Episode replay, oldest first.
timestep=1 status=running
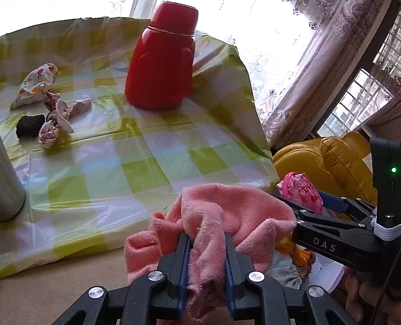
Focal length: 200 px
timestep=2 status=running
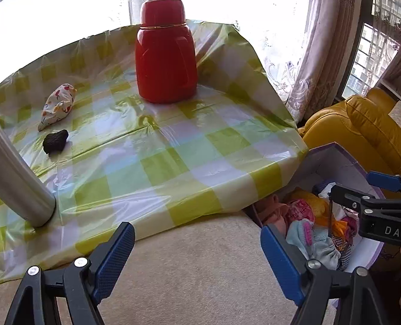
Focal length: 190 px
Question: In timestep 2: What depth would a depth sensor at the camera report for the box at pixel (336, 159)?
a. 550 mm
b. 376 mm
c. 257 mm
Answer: b

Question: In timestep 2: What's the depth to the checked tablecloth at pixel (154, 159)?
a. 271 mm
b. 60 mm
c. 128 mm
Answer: a

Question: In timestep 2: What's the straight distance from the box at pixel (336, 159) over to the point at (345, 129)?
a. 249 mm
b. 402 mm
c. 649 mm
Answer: a

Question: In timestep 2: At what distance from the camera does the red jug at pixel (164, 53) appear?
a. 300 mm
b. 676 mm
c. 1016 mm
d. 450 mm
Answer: a

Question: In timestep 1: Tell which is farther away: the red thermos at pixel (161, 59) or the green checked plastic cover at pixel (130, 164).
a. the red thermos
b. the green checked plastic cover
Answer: a

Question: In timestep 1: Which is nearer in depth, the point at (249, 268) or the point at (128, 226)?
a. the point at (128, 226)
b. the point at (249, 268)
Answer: b

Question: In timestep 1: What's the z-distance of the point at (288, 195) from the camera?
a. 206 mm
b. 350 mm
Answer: a

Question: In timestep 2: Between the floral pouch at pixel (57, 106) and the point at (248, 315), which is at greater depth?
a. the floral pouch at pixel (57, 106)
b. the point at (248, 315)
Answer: a

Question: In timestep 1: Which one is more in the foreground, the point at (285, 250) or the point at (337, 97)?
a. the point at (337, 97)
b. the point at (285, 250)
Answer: b

